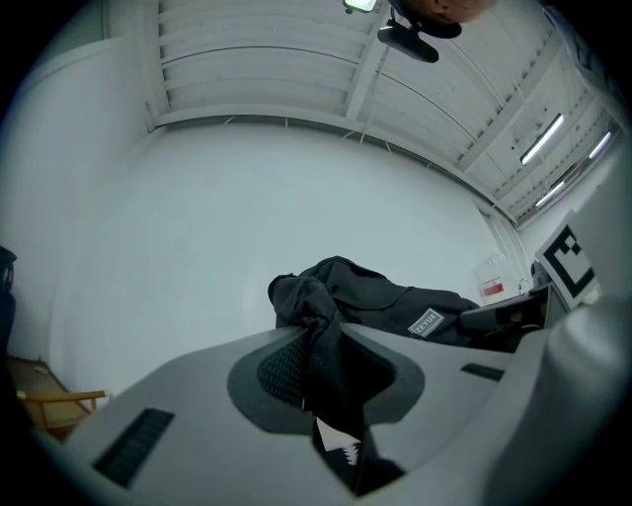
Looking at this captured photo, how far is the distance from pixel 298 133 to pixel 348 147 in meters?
0.431

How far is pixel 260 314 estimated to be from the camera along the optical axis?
0.442 meters

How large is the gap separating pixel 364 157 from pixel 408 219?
0.650m

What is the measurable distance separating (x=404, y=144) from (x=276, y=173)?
1.384 meters

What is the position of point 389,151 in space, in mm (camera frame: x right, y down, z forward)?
(754, -1052, 1297)

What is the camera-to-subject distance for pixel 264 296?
1.544ft

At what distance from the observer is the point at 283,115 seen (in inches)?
38.53

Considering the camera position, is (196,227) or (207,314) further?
(196,227)

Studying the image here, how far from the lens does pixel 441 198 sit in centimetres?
113.0

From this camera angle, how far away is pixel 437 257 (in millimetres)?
744

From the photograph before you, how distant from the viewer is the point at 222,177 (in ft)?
2.166

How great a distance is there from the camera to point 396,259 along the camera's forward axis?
0.662m

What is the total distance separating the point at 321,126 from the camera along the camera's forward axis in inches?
46.62

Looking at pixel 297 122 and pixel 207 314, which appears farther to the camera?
pixel 297 122

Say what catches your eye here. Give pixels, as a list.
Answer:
- black shoulder strap [318,362]

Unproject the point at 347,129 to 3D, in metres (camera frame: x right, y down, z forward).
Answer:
(0.286, -1.181, 1.188)

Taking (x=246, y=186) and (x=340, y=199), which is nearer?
(x=246, y=186)

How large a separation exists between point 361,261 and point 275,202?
0.473 metres
